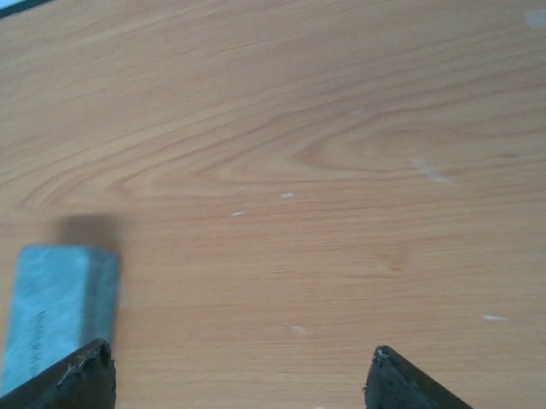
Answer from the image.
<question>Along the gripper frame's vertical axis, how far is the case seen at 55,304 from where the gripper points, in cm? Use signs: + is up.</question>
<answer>-8.8</answer>
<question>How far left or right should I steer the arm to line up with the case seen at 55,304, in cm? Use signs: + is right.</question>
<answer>-12.6</answer>
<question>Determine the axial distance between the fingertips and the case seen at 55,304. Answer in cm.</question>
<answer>12.9</answer>
